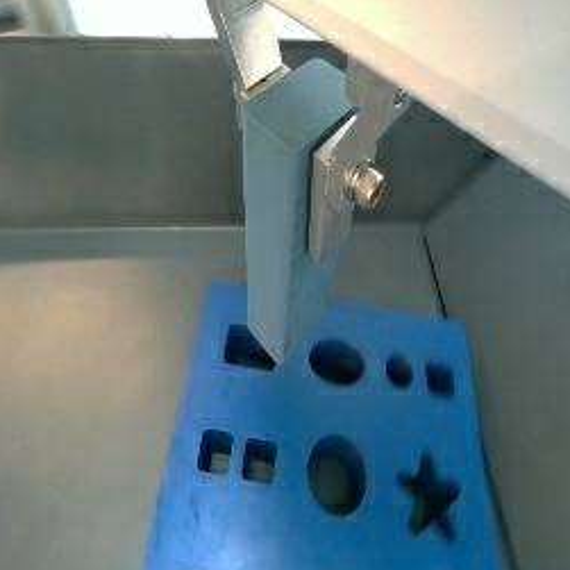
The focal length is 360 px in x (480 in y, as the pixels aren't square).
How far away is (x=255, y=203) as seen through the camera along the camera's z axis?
5.46 inches

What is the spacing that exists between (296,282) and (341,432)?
147 millimetres

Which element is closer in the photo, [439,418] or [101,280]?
[439,418]

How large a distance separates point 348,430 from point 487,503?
102 millimetres

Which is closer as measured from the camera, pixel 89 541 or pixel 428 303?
pixel 89 541

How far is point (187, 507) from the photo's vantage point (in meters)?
0.240

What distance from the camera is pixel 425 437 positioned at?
268 mm

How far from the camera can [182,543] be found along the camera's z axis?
9.06 inches

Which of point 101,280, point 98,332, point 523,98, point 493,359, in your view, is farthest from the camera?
point 101,280

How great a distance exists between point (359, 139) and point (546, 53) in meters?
0.051

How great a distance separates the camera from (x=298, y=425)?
0.878ft

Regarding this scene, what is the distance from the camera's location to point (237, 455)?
256 mm

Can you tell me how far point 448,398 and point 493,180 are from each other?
193 millimetres

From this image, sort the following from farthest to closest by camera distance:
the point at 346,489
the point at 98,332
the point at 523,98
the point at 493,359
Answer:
the point at 98,332
the point at 493,359
the point at 346,489
the point at 523,98

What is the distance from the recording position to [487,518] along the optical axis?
0.246 m

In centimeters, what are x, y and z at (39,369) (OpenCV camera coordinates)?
(-23.2, 6.0, 32.8)

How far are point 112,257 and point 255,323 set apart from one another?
27.1 centimetres

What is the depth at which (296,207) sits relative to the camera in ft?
0.416

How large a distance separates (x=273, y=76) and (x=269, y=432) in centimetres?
19.4

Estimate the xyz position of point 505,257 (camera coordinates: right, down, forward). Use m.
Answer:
(0.210, -0.020, 0.340)

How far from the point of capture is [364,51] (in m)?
0.076

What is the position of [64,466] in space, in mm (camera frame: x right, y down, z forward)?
(-186, 115, 292)
